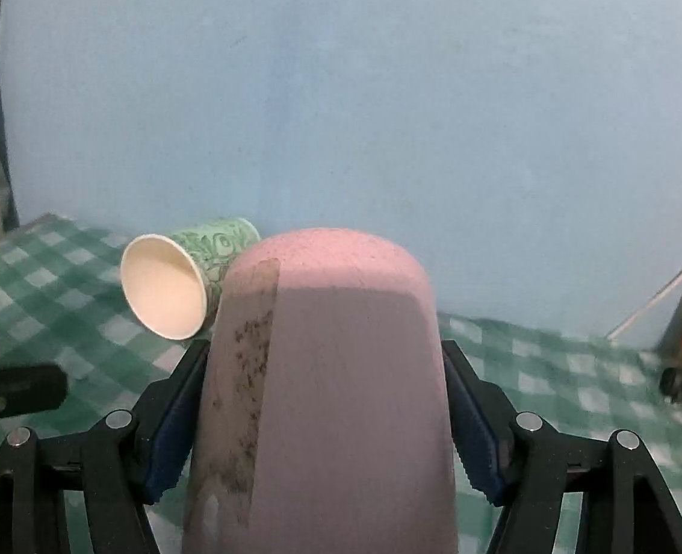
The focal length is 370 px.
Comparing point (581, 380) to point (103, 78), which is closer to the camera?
point (581, 380)

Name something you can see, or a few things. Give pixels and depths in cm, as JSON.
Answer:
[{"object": "table", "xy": [550, 361], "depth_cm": 32.8}]

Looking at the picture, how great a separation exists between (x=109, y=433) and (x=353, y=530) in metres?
0.056

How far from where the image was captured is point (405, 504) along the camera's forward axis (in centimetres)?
6.7

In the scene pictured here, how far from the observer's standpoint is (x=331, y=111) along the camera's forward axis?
1.058 feet

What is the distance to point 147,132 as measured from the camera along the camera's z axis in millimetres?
363

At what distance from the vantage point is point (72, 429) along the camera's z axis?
17.6 cm

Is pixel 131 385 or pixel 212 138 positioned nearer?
pixel 131 385

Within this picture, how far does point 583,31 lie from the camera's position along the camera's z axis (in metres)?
0.237

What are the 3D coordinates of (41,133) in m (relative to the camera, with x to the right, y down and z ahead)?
(-0.449, -0.208, 0.390)

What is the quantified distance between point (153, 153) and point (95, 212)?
146 millimetres

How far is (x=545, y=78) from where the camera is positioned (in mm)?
269

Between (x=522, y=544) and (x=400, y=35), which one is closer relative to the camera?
(x=522, y=544)

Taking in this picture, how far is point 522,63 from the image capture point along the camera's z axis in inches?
10.54

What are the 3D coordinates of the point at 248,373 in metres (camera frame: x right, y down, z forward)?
(-0.021, 0.022, 0.080)

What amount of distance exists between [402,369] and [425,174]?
0.931 feet

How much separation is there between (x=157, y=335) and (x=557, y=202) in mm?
387

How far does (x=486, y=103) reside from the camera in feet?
0.959
